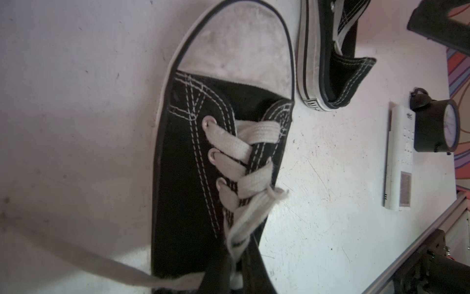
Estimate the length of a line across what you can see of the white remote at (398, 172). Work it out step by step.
Actual size ≈ 15.0 cm
Edge pixels: (396, 210), (403, 106)
Size in pixels = sqrt((403 - 396)^2 + (210 - 106)^2) = 104 px
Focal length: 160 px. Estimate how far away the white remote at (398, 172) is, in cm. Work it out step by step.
Depth = focal length * actual size / size in pixels = 160 * 15.0 / 104 = 23.1 cm
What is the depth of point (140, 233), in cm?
11.5
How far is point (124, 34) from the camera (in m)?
0.109
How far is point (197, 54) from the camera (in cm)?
9.2
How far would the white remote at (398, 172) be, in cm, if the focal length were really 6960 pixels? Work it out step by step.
Depth = focal length * actual size / size in pixels = 6960 * 15.0 / 104 = 1003.8 cm
